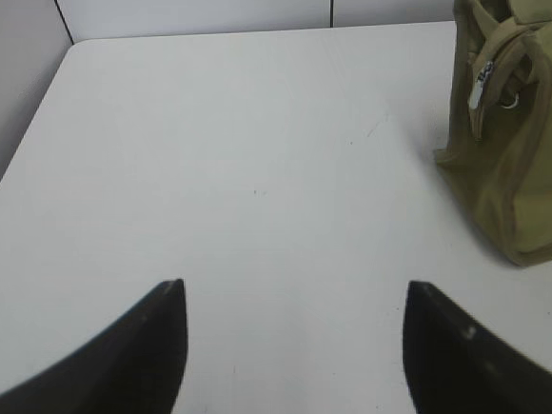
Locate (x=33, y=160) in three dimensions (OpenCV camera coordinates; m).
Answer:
(-0.269, -0.052, 0.528)

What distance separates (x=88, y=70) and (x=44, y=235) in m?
0.286

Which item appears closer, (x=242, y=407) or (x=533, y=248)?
(x=242, y=407)

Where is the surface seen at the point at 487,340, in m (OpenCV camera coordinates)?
(0.040, 0.025, 0.089)

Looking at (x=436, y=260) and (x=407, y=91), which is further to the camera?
(x=407, y=91)

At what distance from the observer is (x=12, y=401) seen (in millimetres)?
70

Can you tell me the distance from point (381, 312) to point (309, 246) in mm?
88

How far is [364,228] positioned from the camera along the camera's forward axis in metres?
0.440

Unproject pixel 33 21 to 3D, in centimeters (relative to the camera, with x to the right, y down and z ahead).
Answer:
(-31.5, -24.2, 61.2)

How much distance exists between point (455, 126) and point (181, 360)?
384mm

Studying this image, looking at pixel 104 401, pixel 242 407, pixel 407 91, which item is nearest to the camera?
pixel 104 401

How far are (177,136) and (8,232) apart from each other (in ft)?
0.644

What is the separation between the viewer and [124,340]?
89mm

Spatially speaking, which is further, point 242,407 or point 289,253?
point 289,253

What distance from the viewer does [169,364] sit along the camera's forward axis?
10.8 centimetres

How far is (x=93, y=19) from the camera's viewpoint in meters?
0.679

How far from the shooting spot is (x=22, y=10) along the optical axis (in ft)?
1.925

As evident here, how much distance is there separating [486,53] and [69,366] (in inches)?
14.21

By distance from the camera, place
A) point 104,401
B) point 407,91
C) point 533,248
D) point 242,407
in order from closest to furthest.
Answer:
point 104,401 → point 242,407 → point 533,248 → point 407,91

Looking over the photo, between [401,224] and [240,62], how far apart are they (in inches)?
13.30

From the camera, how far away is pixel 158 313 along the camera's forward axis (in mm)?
99

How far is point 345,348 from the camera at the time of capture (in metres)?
0.365

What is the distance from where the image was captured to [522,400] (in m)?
0.070
